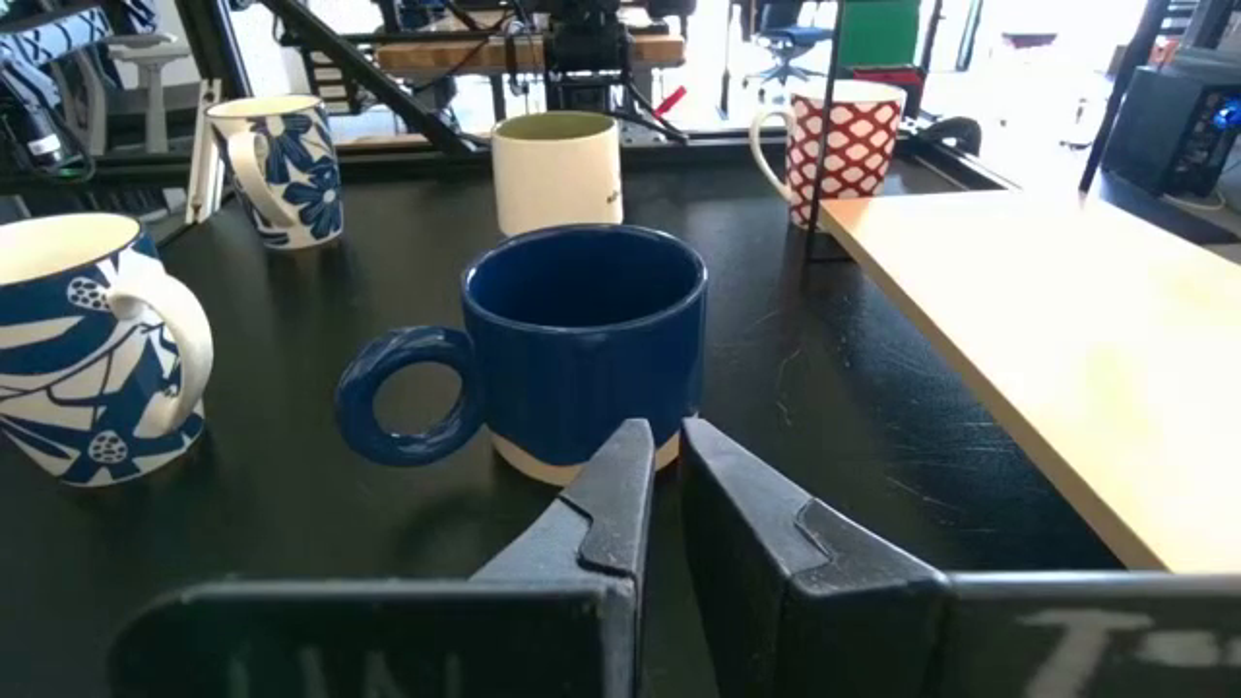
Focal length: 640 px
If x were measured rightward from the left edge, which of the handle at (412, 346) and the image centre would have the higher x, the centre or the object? The centre.
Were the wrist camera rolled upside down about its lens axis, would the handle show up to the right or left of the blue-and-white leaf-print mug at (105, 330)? Left.
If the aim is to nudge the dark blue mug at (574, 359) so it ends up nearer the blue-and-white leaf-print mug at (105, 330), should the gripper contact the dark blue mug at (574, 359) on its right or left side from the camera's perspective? Right.
